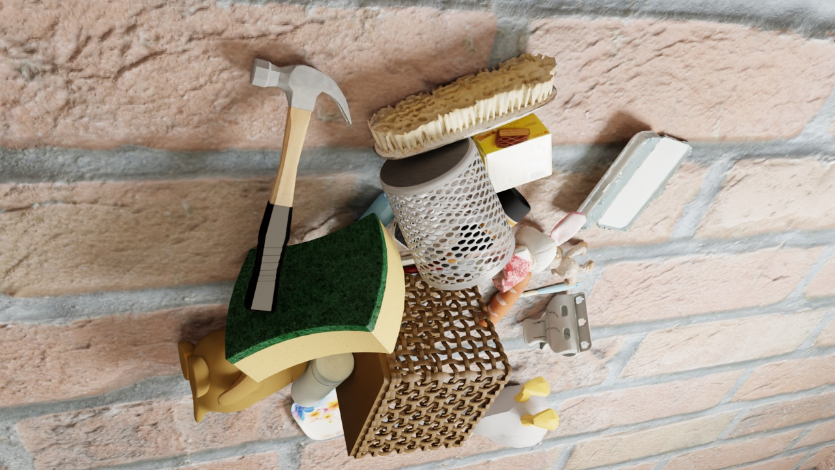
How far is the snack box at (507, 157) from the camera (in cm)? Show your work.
Edges: (485, 164), (551, 138)
Real size parallel to the image plane ≈ 10.9 cm
Apparent size = √((551 − 485)² + (164 − 138)²) = 71 px
Focal length ≈ 600 px
Distance = focal length × real size / apparent size = 600 × 10.9 / 71 = 92.1 cm
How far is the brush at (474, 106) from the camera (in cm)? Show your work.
Edges: (374, 141), (554, 74)
Real size parallel to the image plane ≈ 26.4 cm
Apparent size = √((554 − 374)² + (141 − 74)²) = 192 px
Distance = focal length × real size / apparent size = 600 × 26.4 / 192 = 82.5 cm
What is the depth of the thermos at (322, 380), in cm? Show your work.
Edges: (294, 401), (351, 353)
Real size parallel to the image plane ≈ 13.6 cm
Apparent size = √((351 − 294)² + (401 − 353)²) = 75 px
Distance = focal length × real size / apparent size = 600 × 13.6 / 75 = 108.8 cm
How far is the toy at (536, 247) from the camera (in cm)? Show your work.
Edges: (505, 265), (592, 264)
Real size parallel to the image plane ≈ 14.8 cm
Apparent size = √((592 − 505)² + (265 − 264)²) = 87 px
Distance = focal length × real size / apparent size = 600 × 14.8 / 87 = 102.1 cm
